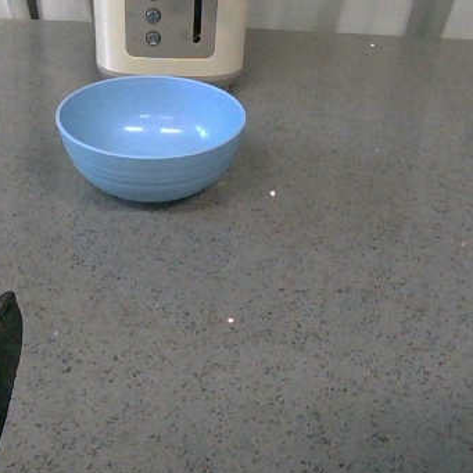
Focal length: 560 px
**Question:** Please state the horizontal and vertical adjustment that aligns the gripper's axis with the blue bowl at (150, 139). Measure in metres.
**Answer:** 0.045 m left, then 0.120 m down

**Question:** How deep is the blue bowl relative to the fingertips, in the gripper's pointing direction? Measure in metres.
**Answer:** 0.345 m

